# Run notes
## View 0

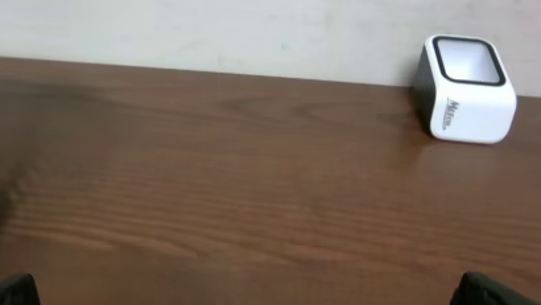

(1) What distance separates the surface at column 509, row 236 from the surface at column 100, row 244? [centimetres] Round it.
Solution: 33 centimetres.
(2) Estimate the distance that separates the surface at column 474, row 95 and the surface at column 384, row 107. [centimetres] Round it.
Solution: 11 centimetres.
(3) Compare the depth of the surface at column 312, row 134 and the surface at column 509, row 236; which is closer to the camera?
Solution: The surface at column 509, row 236.
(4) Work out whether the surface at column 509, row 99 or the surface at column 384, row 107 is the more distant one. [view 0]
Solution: The surface at column 384, row 107.
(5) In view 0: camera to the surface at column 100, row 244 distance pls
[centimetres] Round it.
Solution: 32 centimetres.
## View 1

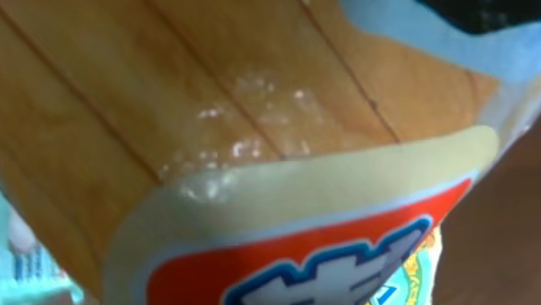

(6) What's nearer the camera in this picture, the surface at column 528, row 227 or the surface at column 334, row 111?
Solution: The surface at column 334, row 111.
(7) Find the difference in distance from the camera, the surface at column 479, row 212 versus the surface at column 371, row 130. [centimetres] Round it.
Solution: 51 centimetres.
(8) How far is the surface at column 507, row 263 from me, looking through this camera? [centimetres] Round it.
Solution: 56 centimetres.
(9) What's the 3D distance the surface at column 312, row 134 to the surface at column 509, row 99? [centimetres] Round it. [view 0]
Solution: 21 centimetres.
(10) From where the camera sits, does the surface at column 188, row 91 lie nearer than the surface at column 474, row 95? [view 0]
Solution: No.
